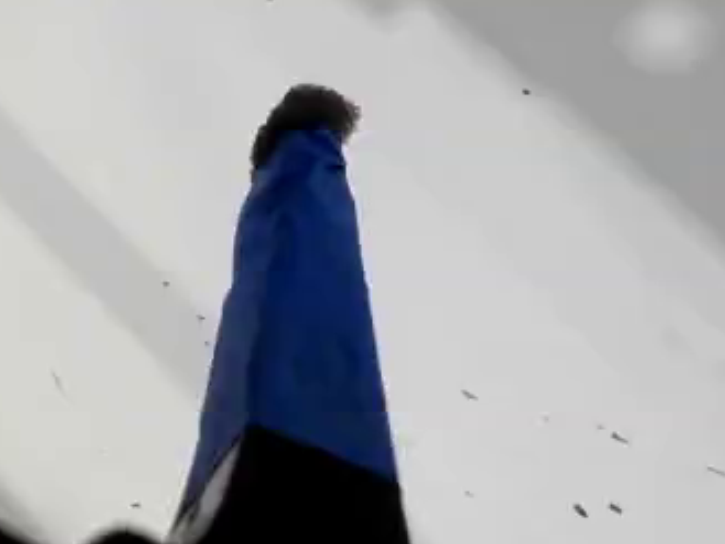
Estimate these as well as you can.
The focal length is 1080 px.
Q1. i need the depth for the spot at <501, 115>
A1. about 9.2 inches

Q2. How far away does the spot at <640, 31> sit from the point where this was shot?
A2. about 8.3 inches

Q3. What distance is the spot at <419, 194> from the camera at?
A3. about 9.9 inches

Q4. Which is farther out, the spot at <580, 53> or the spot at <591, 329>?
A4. the spot at <591, 329>

